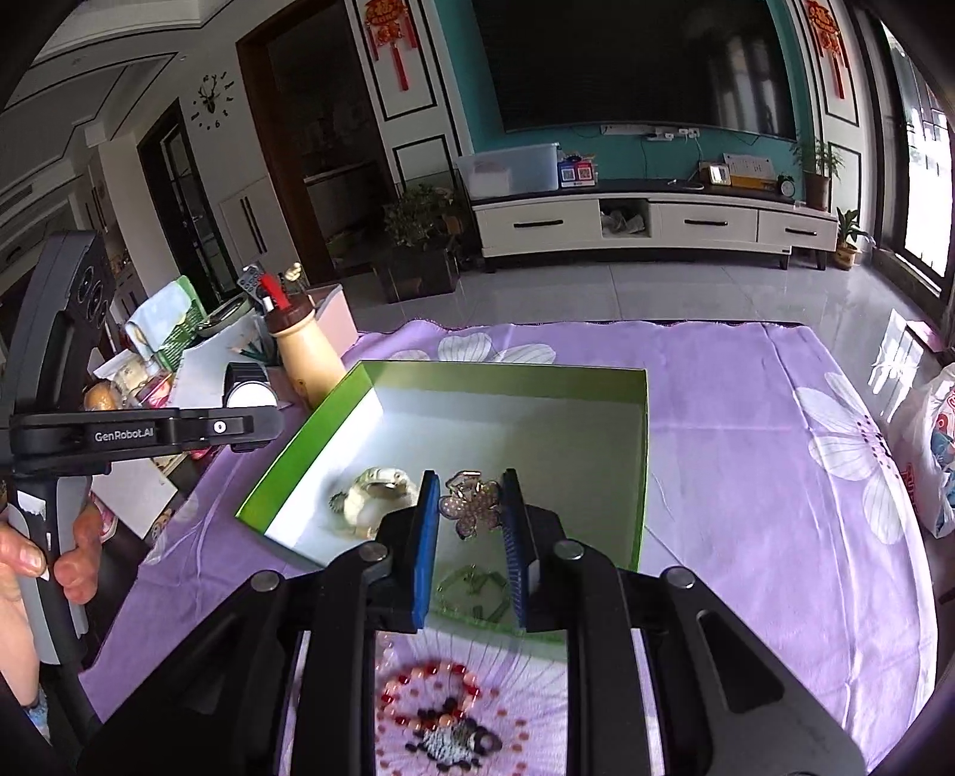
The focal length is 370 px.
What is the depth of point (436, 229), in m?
1.843
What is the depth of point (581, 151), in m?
1.574
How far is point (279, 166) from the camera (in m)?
1.995
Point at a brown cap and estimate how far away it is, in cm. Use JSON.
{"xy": [280, 319], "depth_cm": 36.5}
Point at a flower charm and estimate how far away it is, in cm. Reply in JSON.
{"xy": [476, 499], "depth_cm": 12.8}
